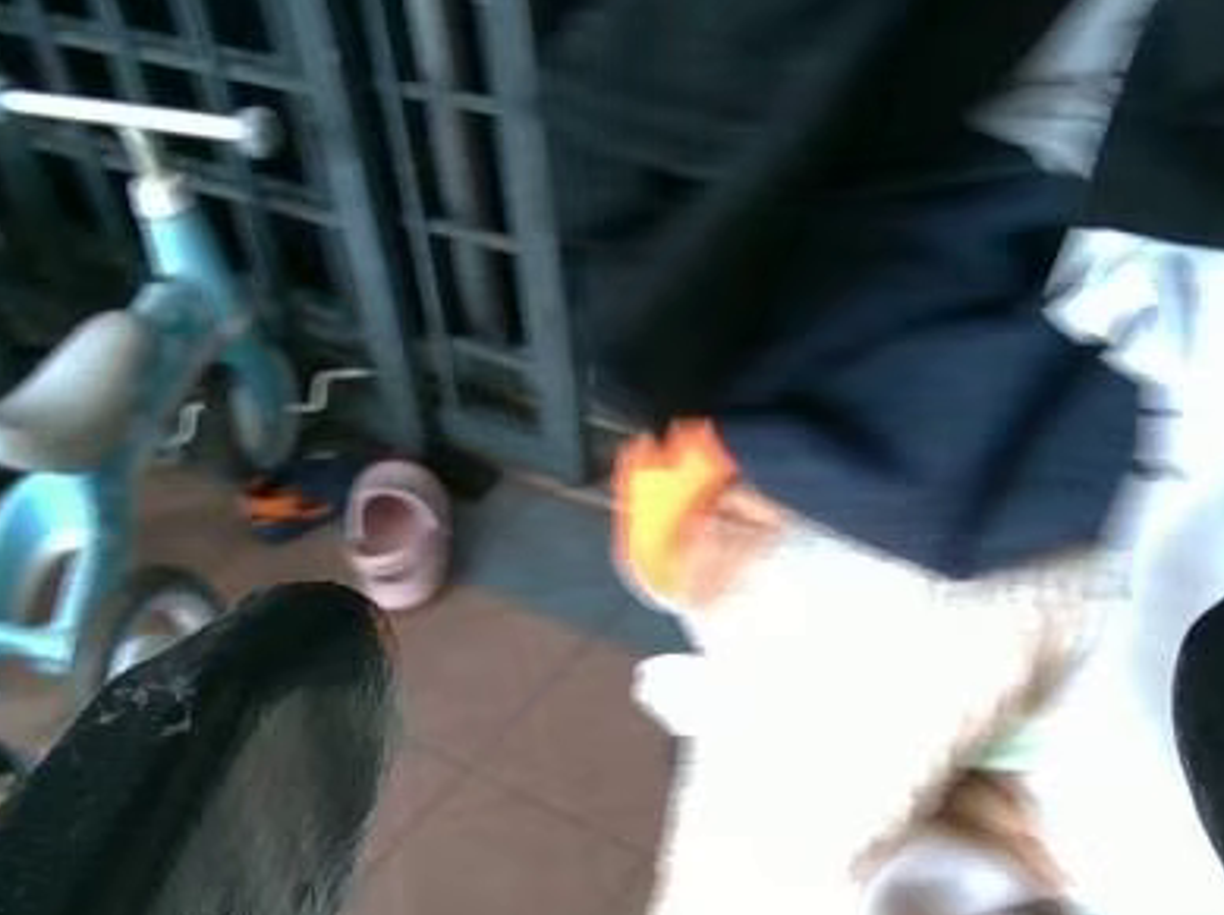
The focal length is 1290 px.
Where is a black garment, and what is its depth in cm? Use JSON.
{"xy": [951, 394], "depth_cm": 21.5}
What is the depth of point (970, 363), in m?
0.212
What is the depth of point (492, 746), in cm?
111.2
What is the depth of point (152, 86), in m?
1.273
